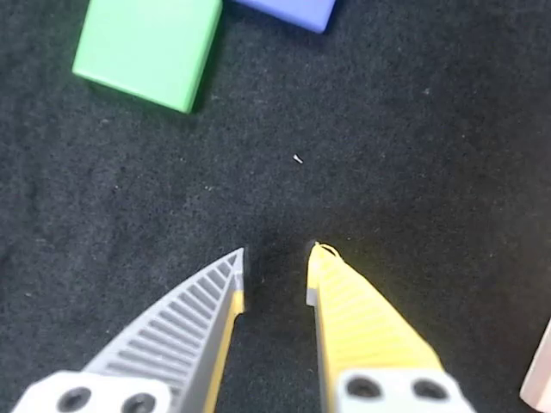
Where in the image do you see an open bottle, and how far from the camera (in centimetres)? not in this picture
The surface at 412,342 and the surface at 547,359: which one is nearer to the camera? the surface at 412,342
Distance of the green square at 146,47 relative to the surface at 193,98? 2 cm
depth of the surface at 77,145 13 cm
